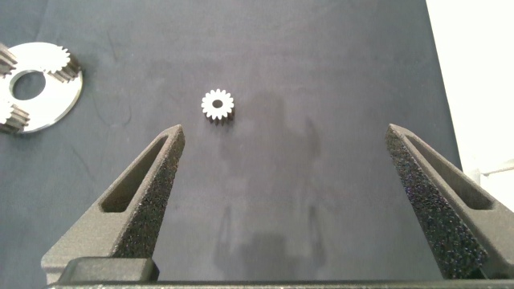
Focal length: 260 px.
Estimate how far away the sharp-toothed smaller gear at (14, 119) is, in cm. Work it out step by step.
Actual size ≈ 3.6 cm
Endpoints: (14, 104), (14, 132)
Apparent size = 132 - 104 = 28 px
Depth = focal length × actual size / apparent size = 260 × 3.6 / 28 = 33.4 cm
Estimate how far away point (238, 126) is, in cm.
36.0
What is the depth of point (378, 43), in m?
0.407
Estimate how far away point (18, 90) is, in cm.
36.7
